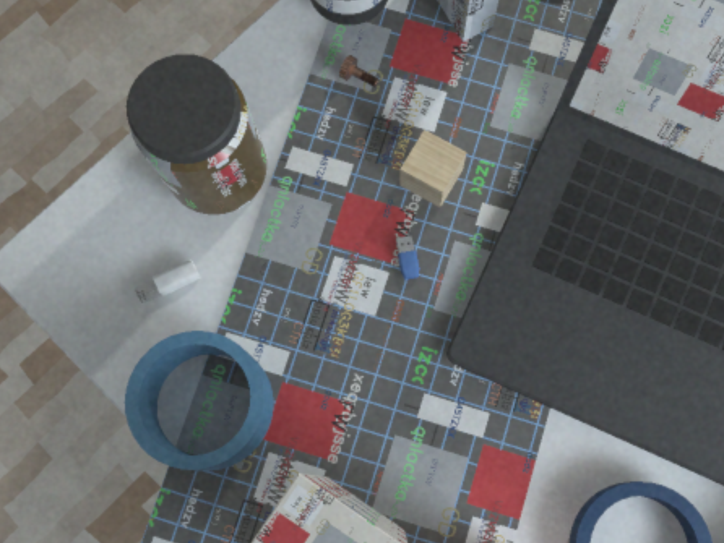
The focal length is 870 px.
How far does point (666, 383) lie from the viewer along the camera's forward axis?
2.047ft

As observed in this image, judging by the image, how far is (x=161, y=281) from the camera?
0.66 meters

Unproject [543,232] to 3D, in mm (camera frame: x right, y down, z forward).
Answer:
(137, -29, 655)

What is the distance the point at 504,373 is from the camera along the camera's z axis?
63.0 centimetres

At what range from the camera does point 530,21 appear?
27.96 inches

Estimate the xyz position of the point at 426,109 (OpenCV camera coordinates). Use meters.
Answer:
(0.051, -0.128, 0.695)

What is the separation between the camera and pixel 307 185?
683mm

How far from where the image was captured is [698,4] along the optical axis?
54.3cm

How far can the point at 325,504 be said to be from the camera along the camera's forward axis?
1.416 ft

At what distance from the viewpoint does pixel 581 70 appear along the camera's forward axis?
63.4 cm

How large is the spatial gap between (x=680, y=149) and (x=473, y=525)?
1.054ft

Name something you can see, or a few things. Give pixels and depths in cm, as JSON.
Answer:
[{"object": "plug", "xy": [168, 281], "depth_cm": 65.6}]
